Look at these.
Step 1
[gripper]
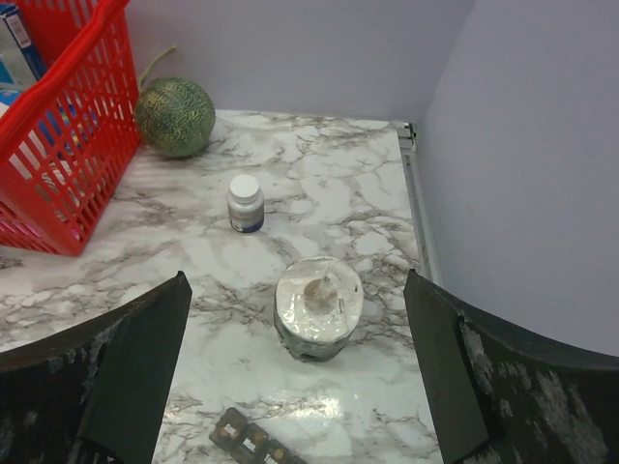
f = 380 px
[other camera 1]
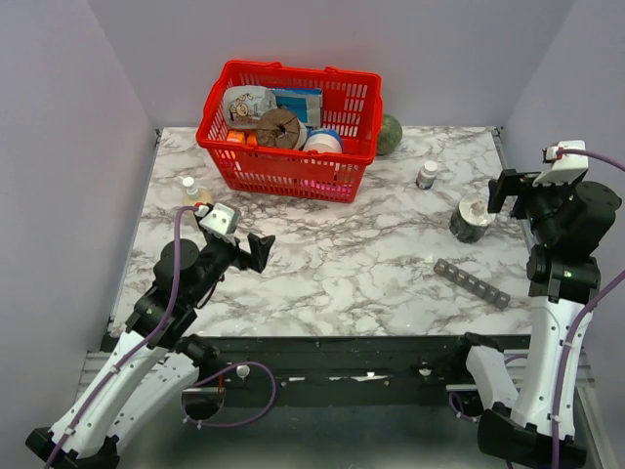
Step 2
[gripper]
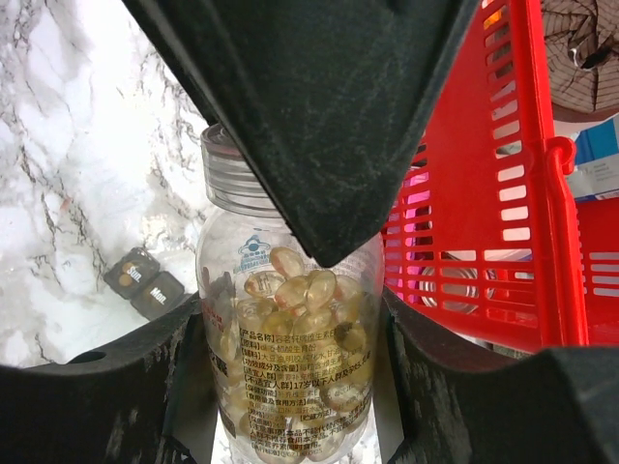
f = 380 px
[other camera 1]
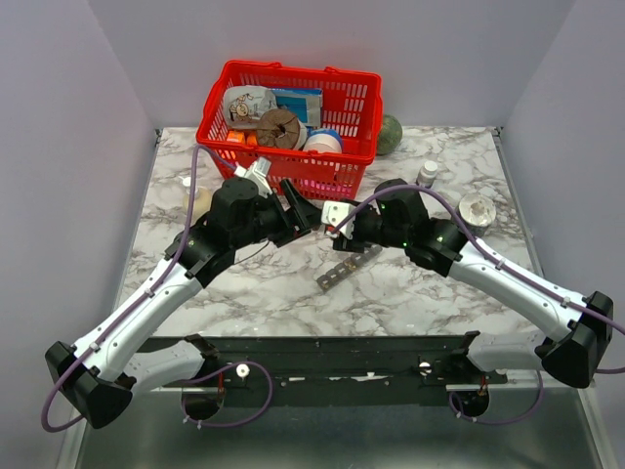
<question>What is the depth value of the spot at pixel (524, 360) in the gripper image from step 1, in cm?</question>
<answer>approximately 6.7 centimeters</answer>
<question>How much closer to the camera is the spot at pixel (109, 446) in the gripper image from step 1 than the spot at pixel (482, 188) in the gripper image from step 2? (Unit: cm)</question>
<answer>21.8 centimeters</answer>
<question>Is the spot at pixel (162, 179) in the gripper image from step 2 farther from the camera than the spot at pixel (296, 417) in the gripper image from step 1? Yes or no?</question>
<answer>no</answer>
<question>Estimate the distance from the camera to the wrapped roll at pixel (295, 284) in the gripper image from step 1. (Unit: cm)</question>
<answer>approximately 41.8 centimeters</answer>
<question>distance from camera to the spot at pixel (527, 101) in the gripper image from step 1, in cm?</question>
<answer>approximately 40.0 centimeters</answer>
